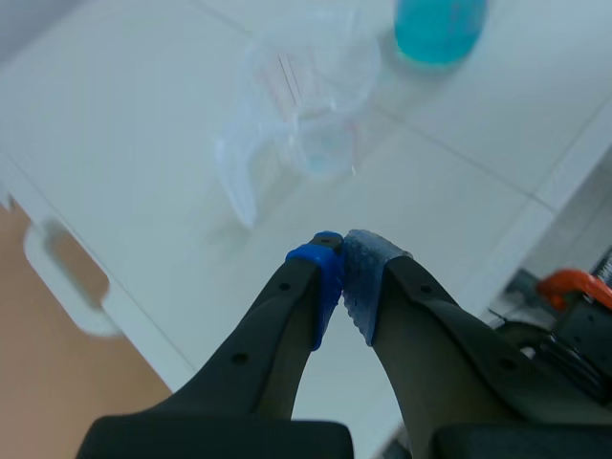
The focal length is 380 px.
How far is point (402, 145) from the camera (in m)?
0.310
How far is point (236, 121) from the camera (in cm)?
34.8
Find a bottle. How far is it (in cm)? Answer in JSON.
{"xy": [436, 31], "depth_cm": 29.3}
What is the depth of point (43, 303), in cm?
45.3
